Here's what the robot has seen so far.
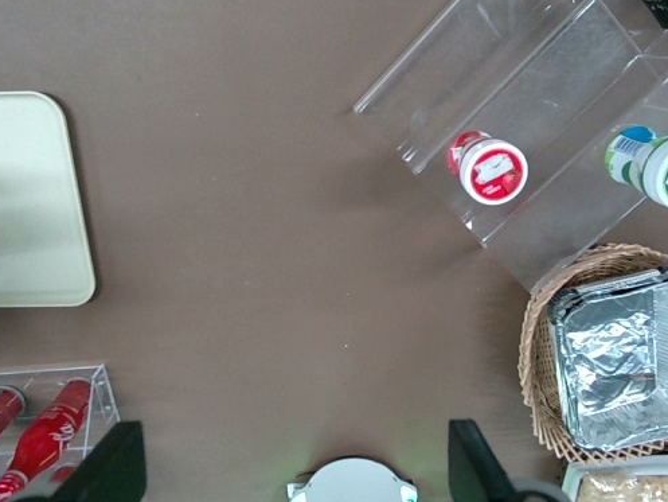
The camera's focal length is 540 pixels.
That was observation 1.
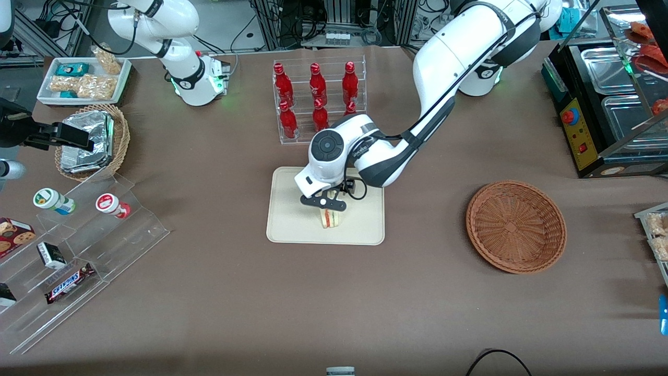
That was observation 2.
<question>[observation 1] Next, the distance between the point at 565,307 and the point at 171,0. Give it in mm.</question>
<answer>528 mm</answer>
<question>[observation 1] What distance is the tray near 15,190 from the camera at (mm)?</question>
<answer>614 mm</answer>
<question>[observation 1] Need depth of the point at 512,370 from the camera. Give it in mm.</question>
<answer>705 mm</answer>
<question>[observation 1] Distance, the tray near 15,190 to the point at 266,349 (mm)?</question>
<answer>349 mm</answer>
